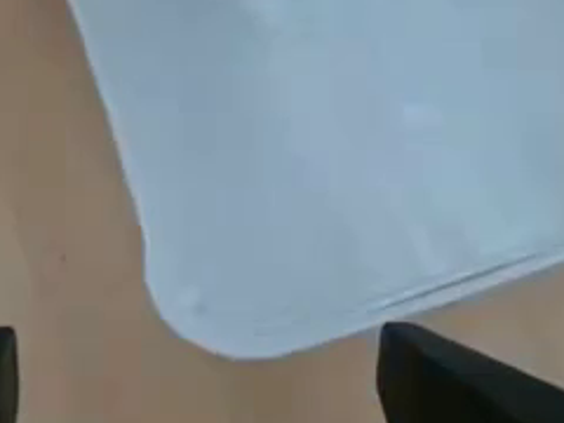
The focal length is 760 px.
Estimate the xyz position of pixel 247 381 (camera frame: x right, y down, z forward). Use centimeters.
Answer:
(-1.2, 5.4, 24.1)

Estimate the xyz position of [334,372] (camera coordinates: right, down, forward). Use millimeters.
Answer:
(15, 50, 243)

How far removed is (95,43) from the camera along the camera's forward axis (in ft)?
0.87

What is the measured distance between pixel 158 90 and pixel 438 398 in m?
0.19

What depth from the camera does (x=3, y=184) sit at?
0.826 feet

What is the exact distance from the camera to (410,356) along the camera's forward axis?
0.340 ft

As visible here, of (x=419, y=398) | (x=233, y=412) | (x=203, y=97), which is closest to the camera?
(x=419, y=398)

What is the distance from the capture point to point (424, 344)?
0.10 m

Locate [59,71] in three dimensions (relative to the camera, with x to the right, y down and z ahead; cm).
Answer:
(-7.9, -5.0, 26.2)

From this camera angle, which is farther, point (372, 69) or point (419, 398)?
point (372, 69)

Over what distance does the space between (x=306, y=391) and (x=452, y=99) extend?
107mm

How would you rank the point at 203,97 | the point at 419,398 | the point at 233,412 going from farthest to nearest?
the point at 203,97
the point at 233,412
the point at 419,398

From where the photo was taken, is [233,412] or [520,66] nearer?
[233,412]

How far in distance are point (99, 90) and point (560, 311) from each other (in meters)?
0.17

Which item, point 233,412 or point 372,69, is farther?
point 372,69

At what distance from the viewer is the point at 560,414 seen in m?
0.09

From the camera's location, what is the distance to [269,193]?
254 millimetres

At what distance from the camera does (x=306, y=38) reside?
0.877 ft

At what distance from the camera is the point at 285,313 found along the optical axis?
24.5 cm

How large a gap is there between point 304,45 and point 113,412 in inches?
5.46

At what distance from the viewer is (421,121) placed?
263 millimetres
